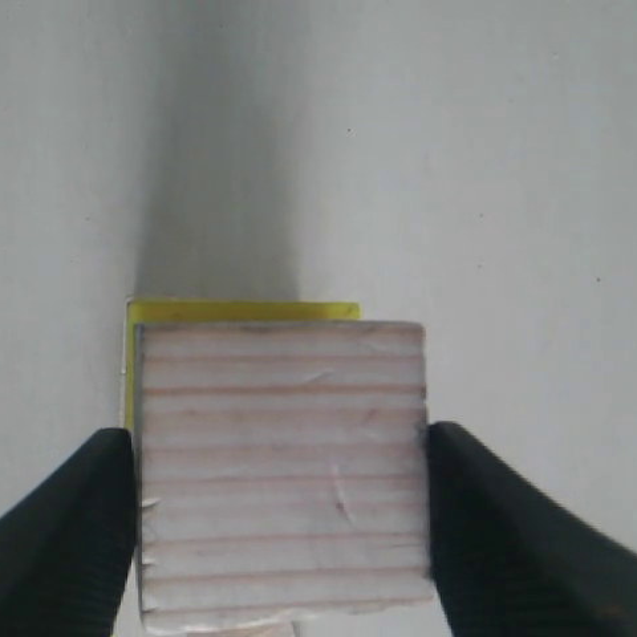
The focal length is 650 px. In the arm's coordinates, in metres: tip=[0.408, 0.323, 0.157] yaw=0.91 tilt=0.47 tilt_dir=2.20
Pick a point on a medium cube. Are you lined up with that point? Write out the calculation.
Medium cube: pixel (283, 458)
Going straight down, the gripper lands at: (278, 475)
Error right in the image: about -0.002 m
Error up in the image: about 0.005 m
Image right, in the arm's axes = (cos(yaw), sin(yaw)) = (cos(0.91), sin(0.91)) = (0.614, 0.790)
Image up, in the arm's axes = (-sin(yaw), cos(yaw)) = (-0.790, 0.614)
Move = error right * image right + error up * image up = -0.002 * (0.614, 0.790) + 0.005 * (-0.790, 0.614) = (-0.005, 0.001) m
Goal = tip + move = (0.408, 0.323) + (-0.005, 0.001) = (0.403, 0.324) m
Length of the move = sqrt((-0.005)^2 + 0.001^2) = 0.005 m
Lined up (within 0.02 m)? 0.005 < 0.02, so yes
